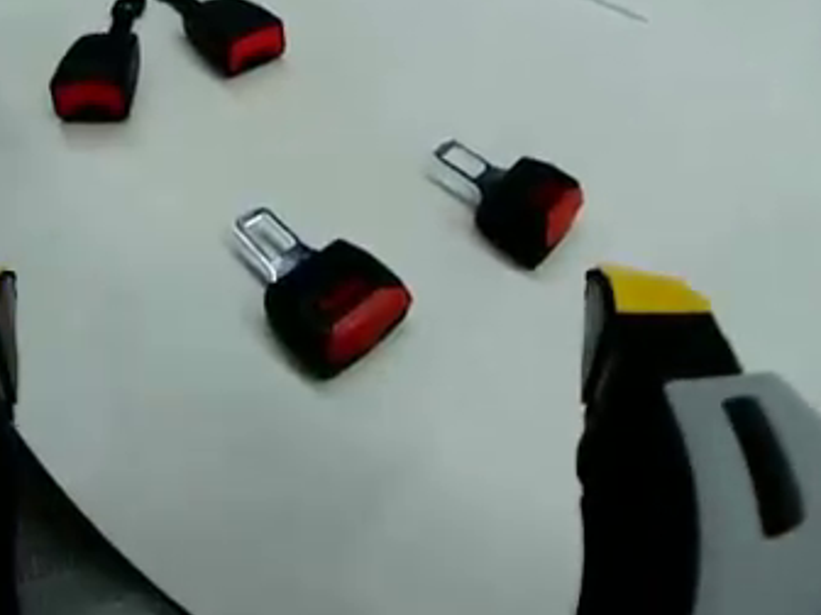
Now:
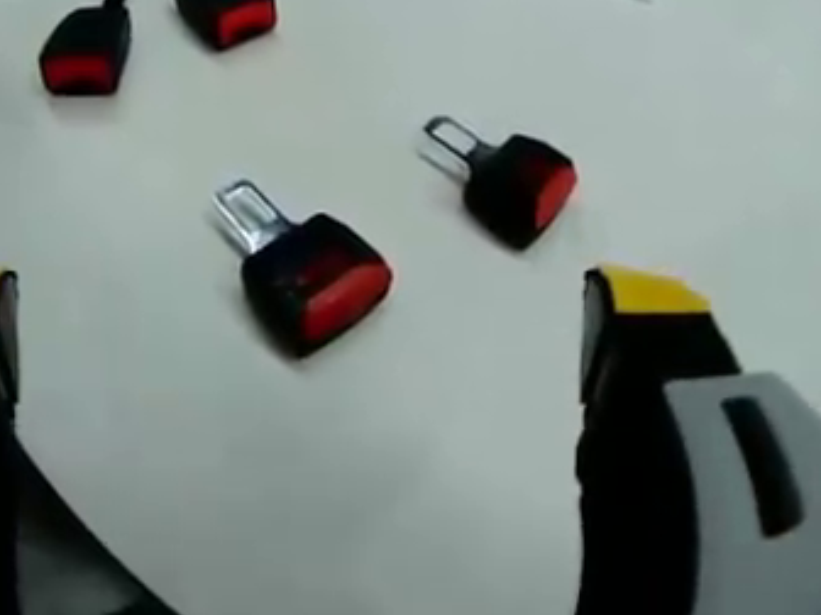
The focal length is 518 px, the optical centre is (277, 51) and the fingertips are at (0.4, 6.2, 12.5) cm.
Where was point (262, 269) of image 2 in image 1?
[285, 296]
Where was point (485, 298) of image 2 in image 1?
[497, 319]
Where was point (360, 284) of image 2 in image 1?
[381, 308]
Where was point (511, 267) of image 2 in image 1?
[522, 286]
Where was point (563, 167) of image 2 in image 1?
[570, 188]
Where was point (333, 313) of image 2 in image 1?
[356, 337]
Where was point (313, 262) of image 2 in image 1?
[336, 288]
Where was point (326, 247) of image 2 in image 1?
[347, 273]
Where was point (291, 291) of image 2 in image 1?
[315, 317]
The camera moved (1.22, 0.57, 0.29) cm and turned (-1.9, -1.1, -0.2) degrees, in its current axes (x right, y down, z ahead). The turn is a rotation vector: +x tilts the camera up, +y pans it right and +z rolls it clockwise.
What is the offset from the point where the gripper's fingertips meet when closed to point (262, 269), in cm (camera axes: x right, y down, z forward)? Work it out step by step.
In image 1: (285, 296)
Lens distortion: noticeable, but triangulation still works here
With the camera's turn undone = (285, 296) rotated by (1.9, 1.1, 0.2) degrees = (294, 275)
Disparity in x = 294 − 262 = 32 px
Pixels from centre = 294 − 277 = 17 px
Depth = (focal length × move right − pixels from centre × move ahead) / disparity = (518 × 1.22 − 17 × 0.29) / 32 = (631.96 − 4.93) / 32 = 627.03 / 32 = 19.6 cm
Right of the camera ≈ -0.6 cm
Down from the camera ≈ 8.8 cm
From the fingertips = (right, down, depth) − fingertips = (-0.6, 8.8, 19.6) − (0.4, 6.2, 12.5) = (-1.0, 2.6, 7.1) cm
Would closing now pinch that exact spot? no
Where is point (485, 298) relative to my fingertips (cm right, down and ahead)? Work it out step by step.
In image 1: (497, 319)
Lens distortion: too large to triangulate
Depth by eye ≈ 19.9 cm
Right of the camera ≈ 9.2 cm
Down from the camera ≈ 11.0 cm
From the fingertips = (right, down, depth) − fingertips = (9.2, 11.0, 19.9) − (0.4, 6.2, 12.5) = (8.8, 4.8, 7.4) cm
Would closing now pinch that exact spot? no
